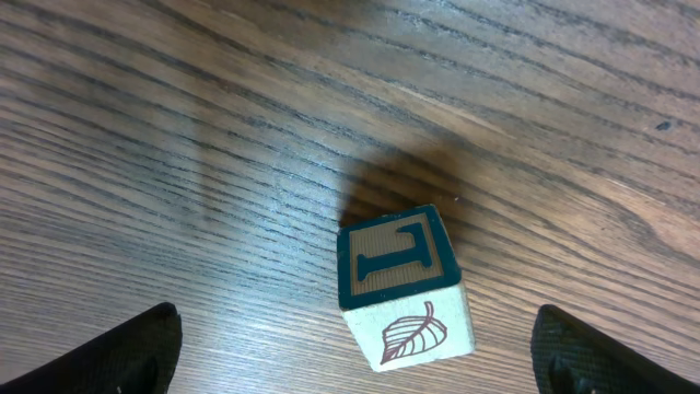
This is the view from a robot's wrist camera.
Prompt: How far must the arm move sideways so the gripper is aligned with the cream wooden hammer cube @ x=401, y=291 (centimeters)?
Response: Right 1.3 centimetres.

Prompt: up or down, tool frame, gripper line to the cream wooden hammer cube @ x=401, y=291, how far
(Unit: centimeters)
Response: Up 1.6 centimetres.

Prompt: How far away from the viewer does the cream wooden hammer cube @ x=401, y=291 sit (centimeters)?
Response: About 8.3 centimetres.

